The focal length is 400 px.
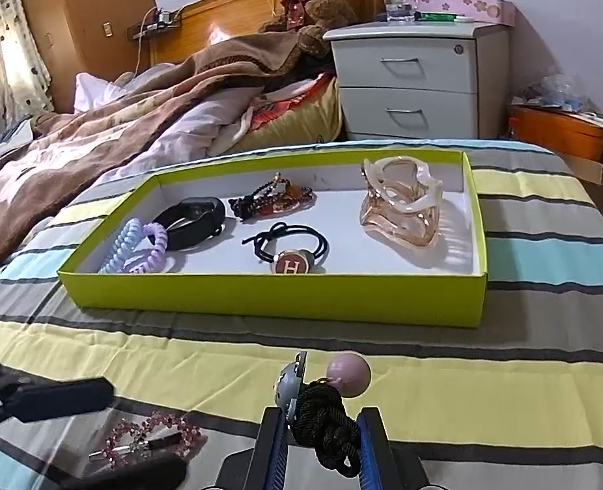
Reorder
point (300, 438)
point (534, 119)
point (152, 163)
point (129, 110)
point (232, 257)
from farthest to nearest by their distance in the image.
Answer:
1. point (129, 110)
2. point (534, 119)
3. point (152, 163)
4. point (232, 257)
5. point (300, 438)

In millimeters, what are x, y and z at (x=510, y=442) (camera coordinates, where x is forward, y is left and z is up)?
(127, -82, -74)

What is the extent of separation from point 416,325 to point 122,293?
6.97 inches

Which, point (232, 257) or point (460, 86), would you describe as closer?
point (232, 257)

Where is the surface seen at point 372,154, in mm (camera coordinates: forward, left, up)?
(298, -53, 70)

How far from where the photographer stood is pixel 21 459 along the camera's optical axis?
6.31 inches

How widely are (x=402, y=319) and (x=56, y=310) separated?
25.4cm

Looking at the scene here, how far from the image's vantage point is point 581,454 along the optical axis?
11.2 cm

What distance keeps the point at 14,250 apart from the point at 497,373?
71.7cm

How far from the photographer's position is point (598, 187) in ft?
2.896

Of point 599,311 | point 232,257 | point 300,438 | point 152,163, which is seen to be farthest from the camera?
point 152,163

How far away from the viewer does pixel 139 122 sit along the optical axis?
102.2cm

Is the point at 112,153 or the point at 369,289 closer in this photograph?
the point at 369,289

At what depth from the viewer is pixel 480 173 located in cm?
31.0

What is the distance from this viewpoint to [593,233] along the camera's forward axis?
0.724ft

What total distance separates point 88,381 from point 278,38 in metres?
1.219

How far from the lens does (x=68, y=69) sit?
6.257 feet

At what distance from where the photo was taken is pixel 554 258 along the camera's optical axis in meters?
0.208

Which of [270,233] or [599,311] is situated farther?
[270,233]

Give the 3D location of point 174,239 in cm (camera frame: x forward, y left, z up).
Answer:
(28.2, 9.2, 0.6)

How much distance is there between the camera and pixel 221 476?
0.264ft

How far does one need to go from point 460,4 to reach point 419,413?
121.5 centimetres

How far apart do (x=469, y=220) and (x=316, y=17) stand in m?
1.060
